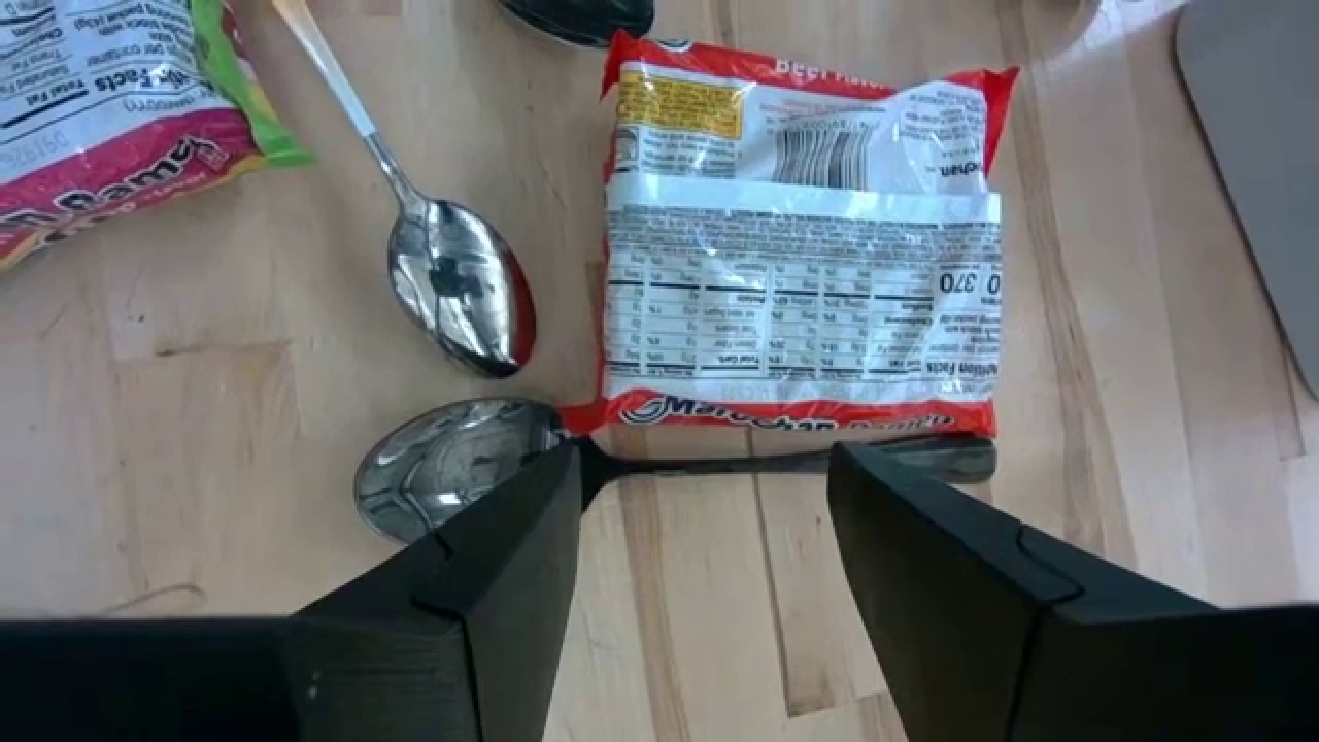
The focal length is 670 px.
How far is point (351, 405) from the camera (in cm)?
19.3
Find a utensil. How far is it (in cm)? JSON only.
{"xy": [456, 271], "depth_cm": 19.0}
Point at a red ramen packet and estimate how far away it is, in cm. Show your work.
Position in the image: (804, 250)
Edge pixels: (606, 234), (1000, 269)
Apparent size = √((1000 − 606)² + (269 − 234)²) = 396 px
Actual size ≈ 11.6 cm
Distance = focal length × actual size / apparent size = 670 × 11.6 / 396 = 19.6 cm
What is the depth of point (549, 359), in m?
0.206
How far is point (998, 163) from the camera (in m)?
0.242
